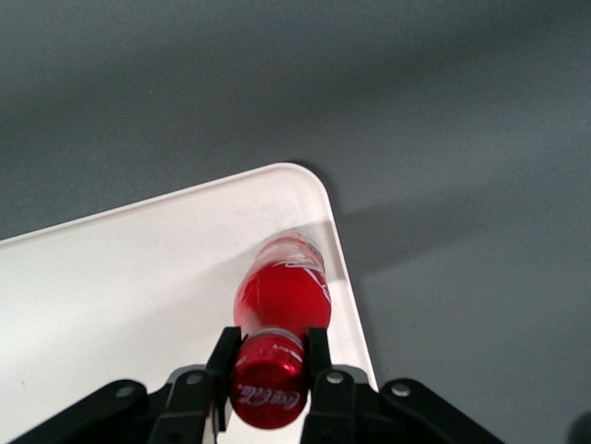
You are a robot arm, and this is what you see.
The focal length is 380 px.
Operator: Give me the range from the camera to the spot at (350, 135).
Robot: Around 289mm.
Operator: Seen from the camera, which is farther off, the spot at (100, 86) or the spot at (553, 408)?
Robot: The spot at (553, 408) is more distant.
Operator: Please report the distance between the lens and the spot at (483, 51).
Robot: That's 276mm.
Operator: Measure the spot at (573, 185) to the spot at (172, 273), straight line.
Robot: Around 330mm.
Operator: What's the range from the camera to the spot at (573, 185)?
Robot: Estimated at 301mm.
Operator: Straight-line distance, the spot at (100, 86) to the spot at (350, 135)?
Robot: About 189mm.
